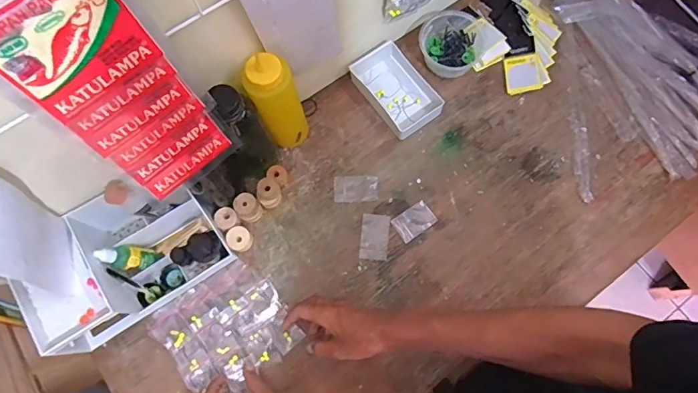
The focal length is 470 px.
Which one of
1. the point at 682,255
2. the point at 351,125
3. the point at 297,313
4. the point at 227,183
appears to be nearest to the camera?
the point at 297,313

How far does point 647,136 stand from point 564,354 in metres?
0.453

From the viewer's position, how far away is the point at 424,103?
28.84 inches

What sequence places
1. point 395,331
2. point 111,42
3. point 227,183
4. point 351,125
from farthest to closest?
1. point 351,125
2. point 227,183
3. point 395,331
4. point 111,42

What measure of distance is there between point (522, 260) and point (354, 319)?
0.265m

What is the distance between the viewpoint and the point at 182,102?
18.77 inches

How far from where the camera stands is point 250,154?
2.077ft

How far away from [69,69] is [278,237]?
1.220 ft

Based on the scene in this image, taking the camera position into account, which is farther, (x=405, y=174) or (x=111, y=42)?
(x=405, y=174)

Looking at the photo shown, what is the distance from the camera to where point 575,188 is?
0.687 metres

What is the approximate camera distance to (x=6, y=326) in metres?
0.597

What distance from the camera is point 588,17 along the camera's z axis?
712 mm

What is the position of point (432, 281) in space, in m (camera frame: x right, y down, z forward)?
(0.120, 0.120, 0.666)

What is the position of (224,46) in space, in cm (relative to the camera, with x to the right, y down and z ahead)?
(-13.9, -17.0, 53.9)

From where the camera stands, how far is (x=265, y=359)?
2.112 feet

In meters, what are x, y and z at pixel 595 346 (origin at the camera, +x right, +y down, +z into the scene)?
(0.207, 0.125, 0.387)

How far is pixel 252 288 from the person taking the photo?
0.672 metres

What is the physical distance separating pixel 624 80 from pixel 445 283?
42.7 cm

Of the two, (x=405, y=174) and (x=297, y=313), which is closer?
(x=297, y=313)

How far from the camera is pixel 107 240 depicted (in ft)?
2.276

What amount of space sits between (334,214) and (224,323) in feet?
0.693

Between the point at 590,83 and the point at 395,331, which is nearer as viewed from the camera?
the point at 395,331

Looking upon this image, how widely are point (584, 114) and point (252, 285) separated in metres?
0.564
